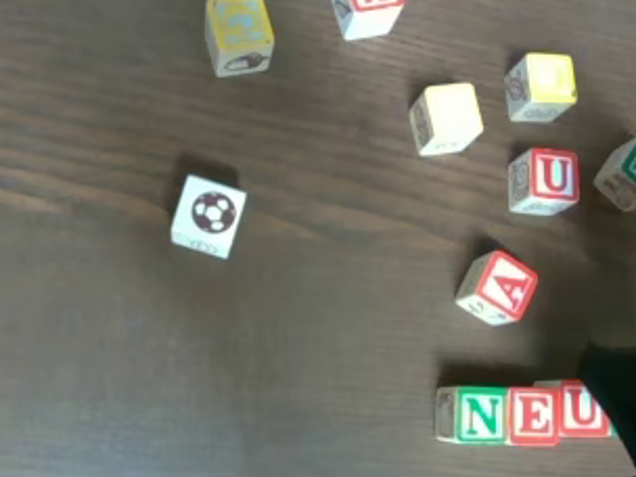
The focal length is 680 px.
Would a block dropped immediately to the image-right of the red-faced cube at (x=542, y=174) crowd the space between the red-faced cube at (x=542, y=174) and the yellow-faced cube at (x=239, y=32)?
No.
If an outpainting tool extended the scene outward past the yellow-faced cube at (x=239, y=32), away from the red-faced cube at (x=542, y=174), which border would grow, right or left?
Left.
